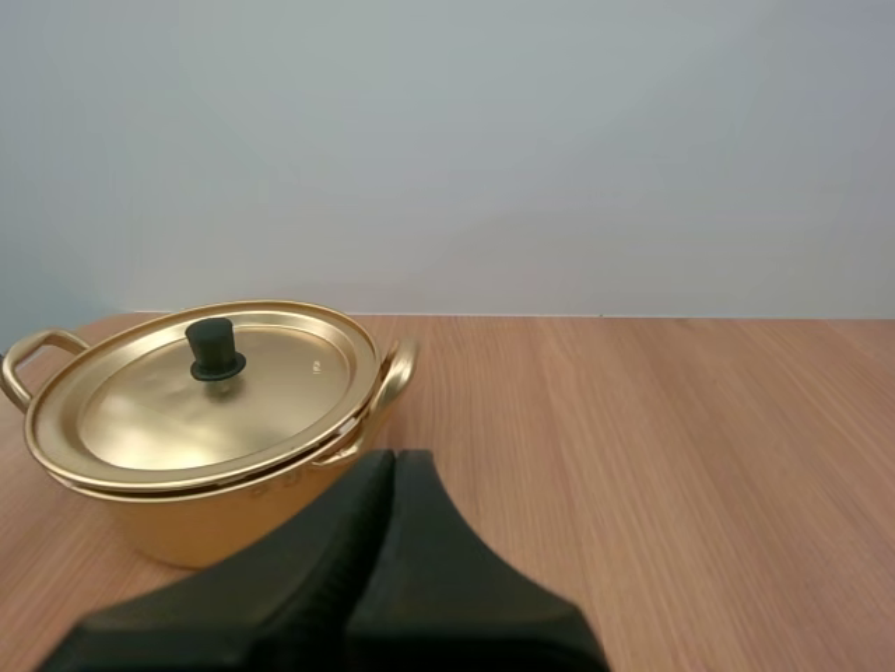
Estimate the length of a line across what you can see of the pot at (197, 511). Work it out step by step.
True size ≈ 14.9 cm
Opposite edges: (38, 462), (389, 408)
Size in pixels = √((389 − 38)² + (462 − 408)²) = 355 px
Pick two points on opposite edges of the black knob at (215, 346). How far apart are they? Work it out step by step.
True size ≈ 3.3 cm
Opposite edges: (211, 317), (220, 381)
Size in pixels = √((220 − 211)² + (381 − 317)²) = 65 px
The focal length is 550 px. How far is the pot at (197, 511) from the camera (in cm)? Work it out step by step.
Depth = focal length × true size / size in pixels = 550 × 14.9 / 355 = 23.1 cm
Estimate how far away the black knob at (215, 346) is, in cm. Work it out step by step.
Depth = focal length × true size / size in pixels = 550 × 3.3 / 65 = 27.9 cm
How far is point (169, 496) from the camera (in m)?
0.22
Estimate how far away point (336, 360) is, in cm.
30.1
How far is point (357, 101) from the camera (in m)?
0.41
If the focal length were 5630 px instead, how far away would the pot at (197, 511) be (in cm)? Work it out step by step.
Depth = focal length × true size / size in pixels = 5630 × 14.9 / 355 = 236.3 cm
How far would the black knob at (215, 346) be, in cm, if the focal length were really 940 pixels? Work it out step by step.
Depth = focal length × true size / size in pixels = 940 × 3.3 / 65 = 47.7 cm
